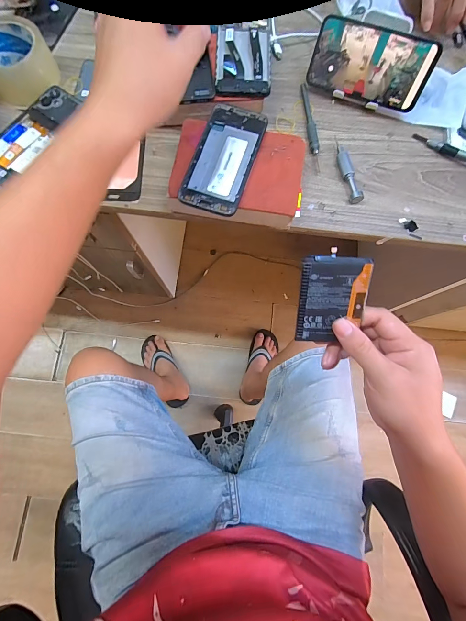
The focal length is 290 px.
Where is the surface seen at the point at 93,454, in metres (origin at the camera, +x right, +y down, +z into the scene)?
(-0.223, 0.231, 0.461)

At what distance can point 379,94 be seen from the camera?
16.01 inches

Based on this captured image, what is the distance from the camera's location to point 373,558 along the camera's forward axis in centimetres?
95.7

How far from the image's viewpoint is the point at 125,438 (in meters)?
0.470

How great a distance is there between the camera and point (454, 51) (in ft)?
1.525

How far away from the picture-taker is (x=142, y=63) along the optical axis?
229mm

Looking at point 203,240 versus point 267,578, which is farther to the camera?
point 203,240

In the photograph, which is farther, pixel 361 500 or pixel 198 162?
pixel 361 500

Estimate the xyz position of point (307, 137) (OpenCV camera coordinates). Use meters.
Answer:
(0.108, -0.249, 0.414)

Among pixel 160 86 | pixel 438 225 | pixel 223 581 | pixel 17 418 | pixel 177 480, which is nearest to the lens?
pixel 160 86

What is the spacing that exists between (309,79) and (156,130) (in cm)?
23.7

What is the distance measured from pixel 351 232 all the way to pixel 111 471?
50.0 centimetres

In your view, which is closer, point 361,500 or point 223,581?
point 223,581

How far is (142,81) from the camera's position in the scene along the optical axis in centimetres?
23.3

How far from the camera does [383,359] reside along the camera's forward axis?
0.263m

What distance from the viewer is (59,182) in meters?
0.224

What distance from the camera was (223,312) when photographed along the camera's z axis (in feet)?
3.672

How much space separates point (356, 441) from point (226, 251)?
0.844 m

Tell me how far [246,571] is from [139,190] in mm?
472

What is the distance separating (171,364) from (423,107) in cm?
90.9

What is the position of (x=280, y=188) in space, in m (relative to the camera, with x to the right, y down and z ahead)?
(0.059, -0.152, 0.359)

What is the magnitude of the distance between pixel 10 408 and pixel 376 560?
134.3cm

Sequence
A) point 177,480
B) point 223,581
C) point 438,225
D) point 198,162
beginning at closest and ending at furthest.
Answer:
point 223,581 < point 198,162 < point 438,225 < point 177,480
